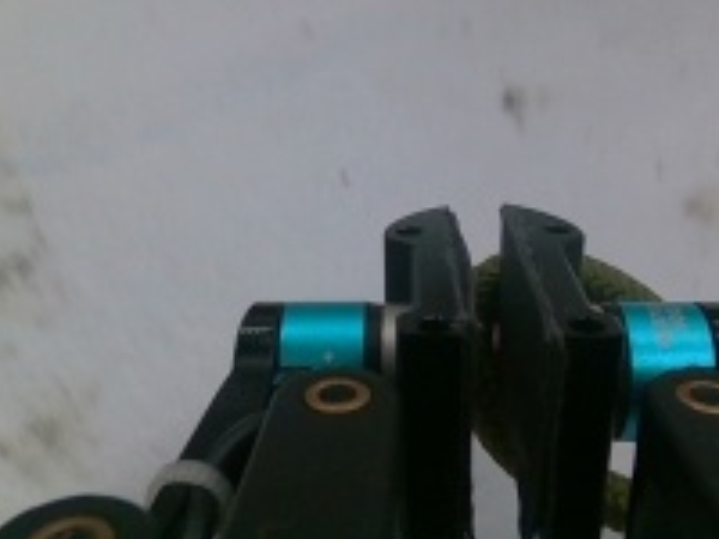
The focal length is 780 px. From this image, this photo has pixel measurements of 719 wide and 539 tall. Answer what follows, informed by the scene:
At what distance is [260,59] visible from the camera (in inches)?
7.91

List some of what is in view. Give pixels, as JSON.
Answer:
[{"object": "olive cord", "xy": [620, 285]}]

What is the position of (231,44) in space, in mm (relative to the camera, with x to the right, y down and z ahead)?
(-33, -58, 204)

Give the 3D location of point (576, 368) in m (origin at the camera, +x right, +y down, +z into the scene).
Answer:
(0.022, 0.010, 0.079)

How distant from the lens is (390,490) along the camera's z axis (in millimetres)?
62

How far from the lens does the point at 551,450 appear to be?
8.2 cm

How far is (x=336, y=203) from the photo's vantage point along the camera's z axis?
0.173 metres

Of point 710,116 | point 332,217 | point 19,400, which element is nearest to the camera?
point 19,400

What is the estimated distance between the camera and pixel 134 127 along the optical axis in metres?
0.186

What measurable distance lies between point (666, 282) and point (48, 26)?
16.6cm

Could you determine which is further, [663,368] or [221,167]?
[221,167]

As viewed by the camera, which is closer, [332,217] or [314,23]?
[332,217]

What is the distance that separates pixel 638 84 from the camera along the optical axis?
7.75 inches

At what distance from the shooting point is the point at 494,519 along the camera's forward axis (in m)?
0.123

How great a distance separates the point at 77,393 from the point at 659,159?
0.137m

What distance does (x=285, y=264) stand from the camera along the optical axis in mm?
163

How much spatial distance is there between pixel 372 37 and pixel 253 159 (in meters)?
0.052

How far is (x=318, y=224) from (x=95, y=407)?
0.190 ft
